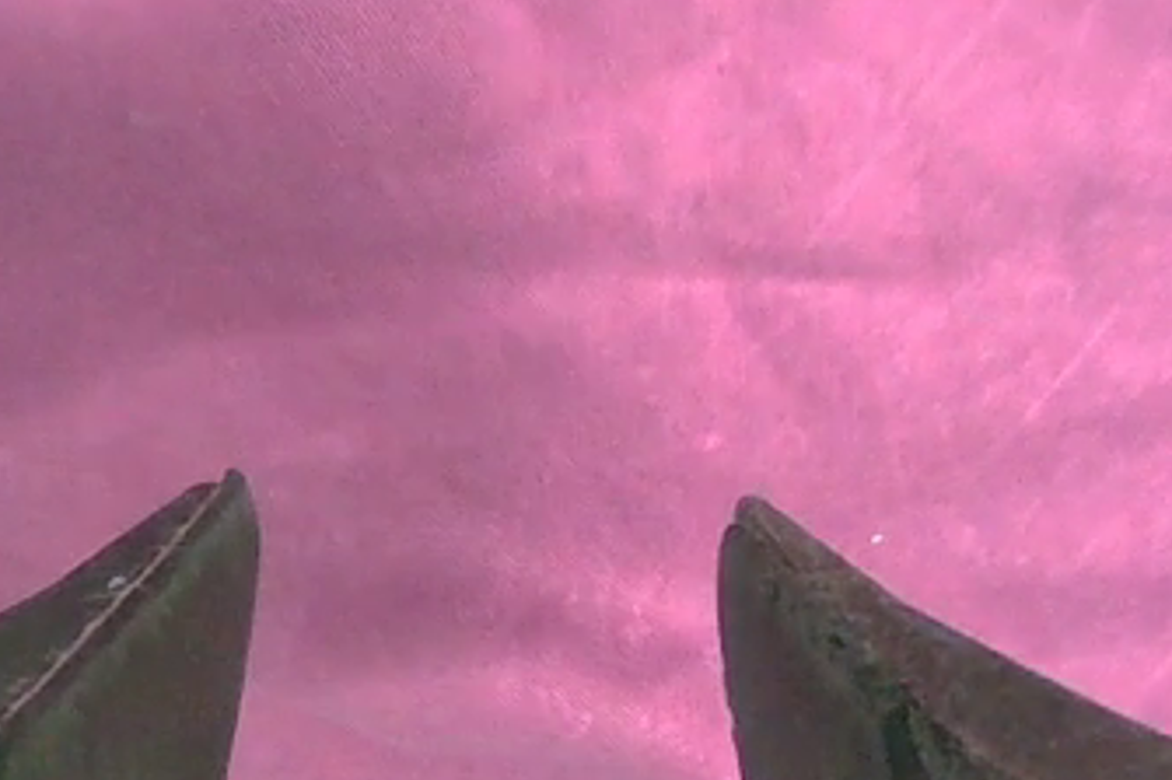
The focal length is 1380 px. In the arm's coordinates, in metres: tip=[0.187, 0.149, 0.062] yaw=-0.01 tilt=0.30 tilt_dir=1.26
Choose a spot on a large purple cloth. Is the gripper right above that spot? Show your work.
Large purple cloth: at (540, 29)
Where the gripper would land: (456, 328)
Offset right in the picture ≈ 0.011 m
Offset up in the picture ≈ 0.041 m
Picture right, in the arm's axes = (cos(yaw), sin(yaw)) = (cos(-0.01), sin(-0.01)) = (1.000, -0.010)
Picture up, in the arm's axes = (-sin(yaw), cos(yaw)) = (0.010, 1.000)
Move = offset right * picture right + offset up * picture up = 0.011 * (1.000, -0.010) + 0.041 * (0.010, 1.000) = (0.011, 0.041) m
Target = tip + move = (0.187, 0.149) + (0.011, 0.041) = (0.198, 0.190) m
Length of the move = sqrt(0.011^2 + 0.041^2) = 0.042 m
Lined up (within 0.02 m)? 0.042 >= 0.02, so no
